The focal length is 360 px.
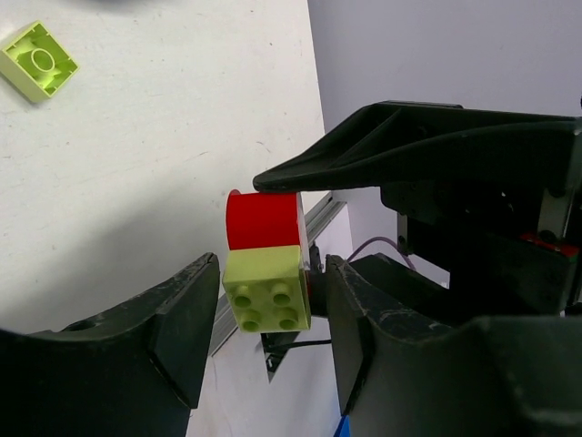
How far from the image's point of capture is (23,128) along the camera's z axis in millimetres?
219

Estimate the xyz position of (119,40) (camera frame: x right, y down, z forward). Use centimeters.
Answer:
(-12.9, -14.2, 27.7)

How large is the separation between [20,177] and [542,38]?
2.208 feet

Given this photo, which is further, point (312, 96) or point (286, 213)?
point (312, 96)

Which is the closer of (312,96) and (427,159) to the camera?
(427,159)

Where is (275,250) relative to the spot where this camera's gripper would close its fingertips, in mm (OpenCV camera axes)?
(1, -4, 6)

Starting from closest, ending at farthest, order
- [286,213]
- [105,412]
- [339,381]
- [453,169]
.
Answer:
[105,412] < [339,381] < [453,169] < [286,213]

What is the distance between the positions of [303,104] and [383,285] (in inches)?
17.70

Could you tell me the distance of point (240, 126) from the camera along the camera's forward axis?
0.426 metres

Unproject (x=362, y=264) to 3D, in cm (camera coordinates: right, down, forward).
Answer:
(4.7, 2.5, 21.3)

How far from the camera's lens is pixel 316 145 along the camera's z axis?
180mm

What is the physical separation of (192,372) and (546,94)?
0.667 metres

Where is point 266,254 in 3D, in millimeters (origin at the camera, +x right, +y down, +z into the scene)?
(-7, 14, 154)

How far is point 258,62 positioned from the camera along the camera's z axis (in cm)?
45.8

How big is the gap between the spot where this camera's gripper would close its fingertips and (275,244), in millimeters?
10

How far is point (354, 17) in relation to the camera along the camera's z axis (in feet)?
2.014

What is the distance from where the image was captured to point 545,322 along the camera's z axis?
34mm

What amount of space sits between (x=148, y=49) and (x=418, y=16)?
0.472 metres

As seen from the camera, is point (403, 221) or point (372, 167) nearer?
point (372, 167)

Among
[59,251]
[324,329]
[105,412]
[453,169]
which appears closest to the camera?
[105,412]

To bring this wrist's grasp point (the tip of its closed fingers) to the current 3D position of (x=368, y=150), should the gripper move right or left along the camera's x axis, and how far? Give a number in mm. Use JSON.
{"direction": "right", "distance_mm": 44}

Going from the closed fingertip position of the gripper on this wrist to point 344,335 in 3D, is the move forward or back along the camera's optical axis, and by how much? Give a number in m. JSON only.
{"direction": "back", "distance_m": 0.049}

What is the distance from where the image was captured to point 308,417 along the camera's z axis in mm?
632

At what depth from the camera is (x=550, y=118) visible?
0.115 m

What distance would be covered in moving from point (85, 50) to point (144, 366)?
0.263 meters

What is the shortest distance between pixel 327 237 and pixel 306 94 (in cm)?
25.9

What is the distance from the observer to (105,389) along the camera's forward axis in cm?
5.8
